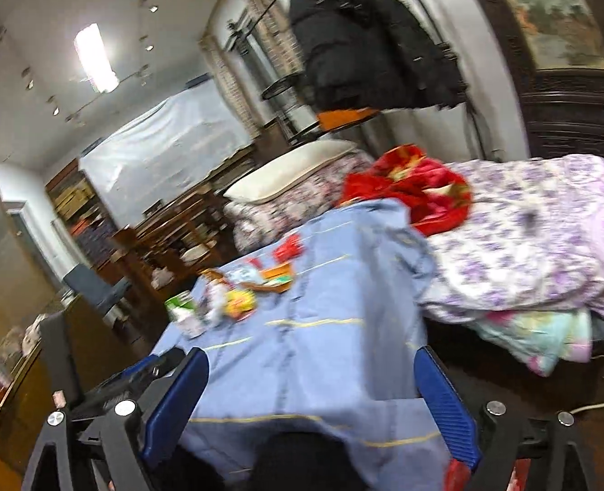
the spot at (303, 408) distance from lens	255mm
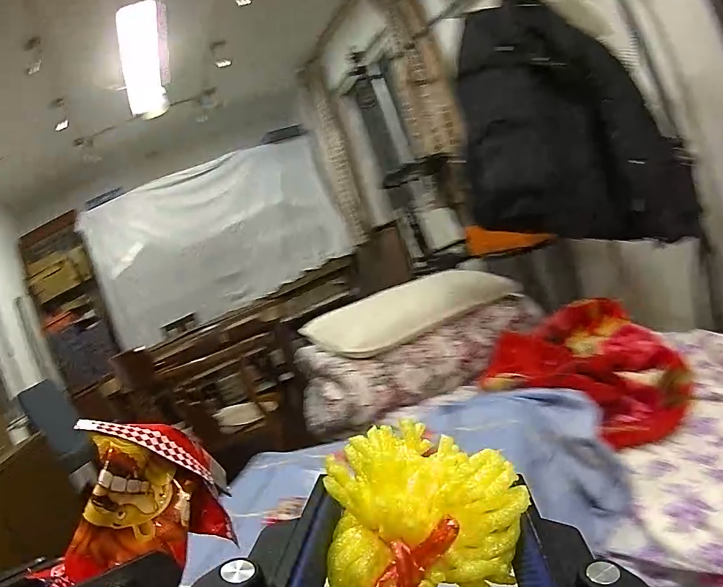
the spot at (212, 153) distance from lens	3545mm
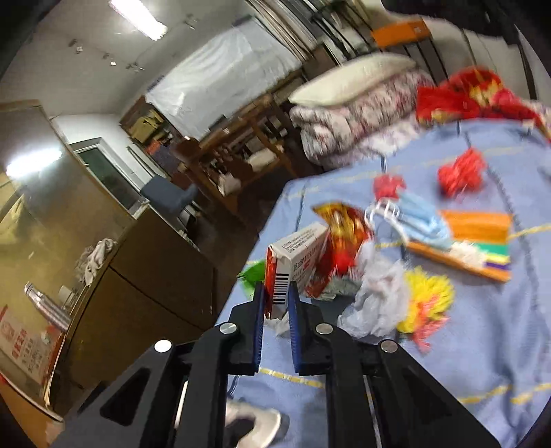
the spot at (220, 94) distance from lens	2408mm
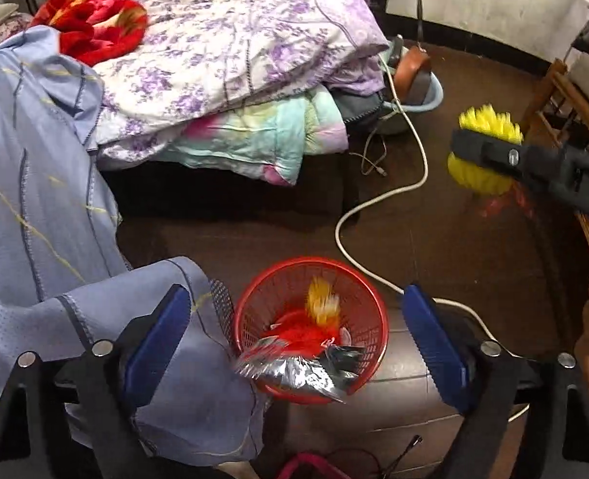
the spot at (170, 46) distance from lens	455mm
